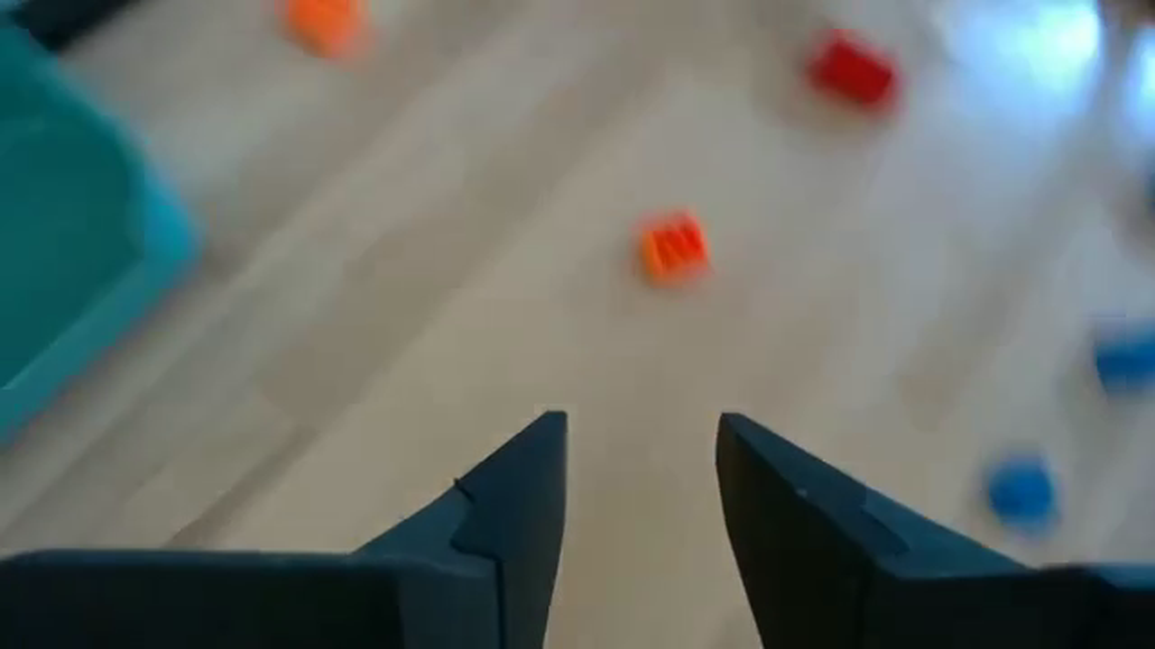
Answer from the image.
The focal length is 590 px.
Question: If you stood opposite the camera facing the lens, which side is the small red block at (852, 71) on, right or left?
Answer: left

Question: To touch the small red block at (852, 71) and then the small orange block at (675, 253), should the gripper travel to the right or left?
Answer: left

